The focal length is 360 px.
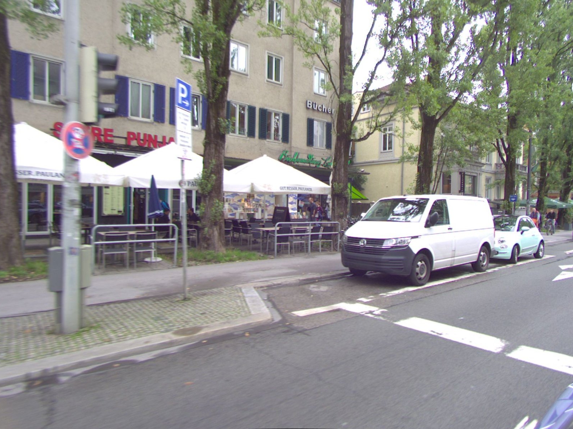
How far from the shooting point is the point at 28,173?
26.4ft

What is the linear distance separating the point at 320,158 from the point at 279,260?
12763mm

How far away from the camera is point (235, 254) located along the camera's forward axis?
34.4 feet

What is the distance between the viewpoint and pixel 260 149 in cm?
1911

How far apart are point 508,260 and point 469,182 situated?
1017 inches

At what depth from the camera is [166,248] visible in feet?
37.9

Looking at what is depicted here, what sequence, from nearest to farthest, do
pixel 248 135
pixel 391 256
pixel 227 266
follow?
pixel 391 256
pixel 227 266
pixel 248 135

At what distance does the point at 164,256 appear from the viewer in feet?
32.7

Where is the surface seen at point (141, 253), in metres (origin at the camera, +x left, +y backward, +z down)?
(3.74, -9.30, 0.96)

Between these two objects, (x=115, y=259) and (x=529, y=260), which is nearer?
(x=115, y=259)

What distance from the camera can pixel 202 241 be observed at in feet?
33.6

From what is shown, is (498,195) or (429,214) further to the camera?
(498,195)

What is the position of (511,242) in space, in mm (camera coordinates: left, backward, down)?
(-6851, -10663, 819)

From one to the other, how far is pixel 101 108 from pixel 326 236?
8.66m

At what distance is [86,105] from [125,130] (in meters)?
11.9

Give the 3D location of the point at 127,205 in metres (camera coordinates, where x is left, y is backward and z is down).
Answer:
(6.61, -14.98, -0.38)

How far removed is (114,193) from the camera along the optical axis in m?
14.6

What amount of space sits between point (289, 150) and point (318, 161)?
1824 millimetres

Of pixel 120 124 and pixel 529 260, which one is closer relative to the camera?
pixel 529 260

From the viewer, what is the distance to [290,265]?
9163mm

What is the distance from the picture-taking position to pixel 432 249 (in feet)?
24.5

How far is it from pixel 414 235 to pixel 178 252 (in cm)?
655

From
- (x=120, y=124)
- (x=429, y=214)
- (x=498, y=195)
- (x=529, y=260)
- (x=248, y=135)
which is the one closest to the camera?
(x=429, y=214)
